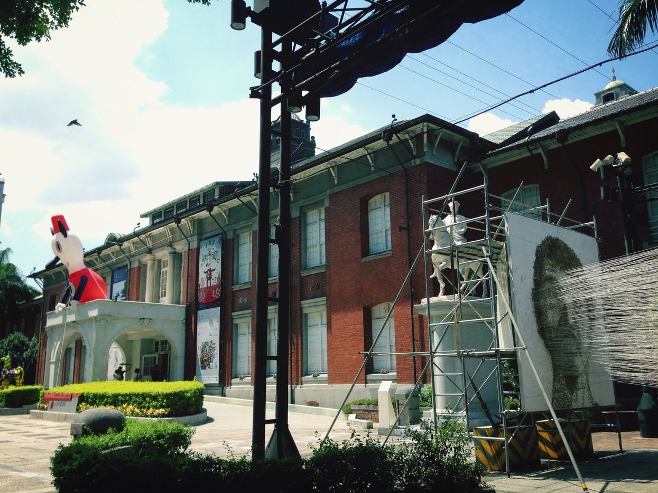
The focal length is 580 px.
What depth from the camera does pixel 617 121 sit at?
19184 millimetres

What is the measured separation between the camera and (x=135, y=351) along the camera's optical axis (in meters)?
38.2

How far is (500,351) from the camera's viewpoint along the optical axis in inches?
430

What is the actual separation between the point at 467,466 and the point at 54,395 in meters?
22.3

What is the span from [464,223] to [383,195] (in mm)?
11999

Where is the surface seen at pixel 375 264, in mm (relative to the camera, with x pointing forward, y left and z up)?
(23414, -1868, -732)

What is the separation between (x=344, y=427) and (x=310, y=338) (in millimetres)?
7304

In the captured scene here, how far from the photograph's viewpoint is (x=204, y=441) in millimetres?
15825

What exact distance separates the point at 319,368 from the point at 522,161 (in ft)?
39.6

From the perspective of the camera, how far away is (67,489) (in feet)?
23.3

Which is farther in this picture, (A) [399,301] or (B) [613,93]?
(B) [613,93]

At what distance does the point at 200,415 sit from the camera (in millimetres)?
21069

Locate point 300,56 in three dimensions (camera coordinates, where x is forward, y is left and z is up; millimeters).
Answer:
(10353, 499, 3388)

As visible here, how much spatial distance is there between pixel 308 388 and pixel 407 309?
6.26 metres

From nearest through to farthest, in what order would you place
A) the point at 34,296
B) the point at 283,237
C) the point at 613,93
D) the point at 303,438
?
the point at 283,237, the point at 303,438, the point at 613,93, the point at 34,296

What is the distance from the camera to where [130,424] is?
12.2 meters

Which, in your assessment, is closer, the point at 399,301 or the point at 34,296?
the point at 399,301

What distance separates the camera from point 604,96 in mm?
30771

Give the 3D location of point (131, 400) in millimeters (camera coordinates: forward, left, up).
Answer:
(21605, 7348, -5745)

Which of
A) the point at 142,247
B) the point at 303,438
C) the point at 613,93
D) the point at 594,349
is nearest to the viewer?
the point at 594,349

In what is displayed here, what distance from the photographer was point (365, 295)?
77.2ft

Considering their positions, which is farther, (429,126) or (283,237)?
(429,126)

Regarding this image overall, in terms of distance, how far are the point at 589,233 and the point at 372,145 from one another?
8.66 metres
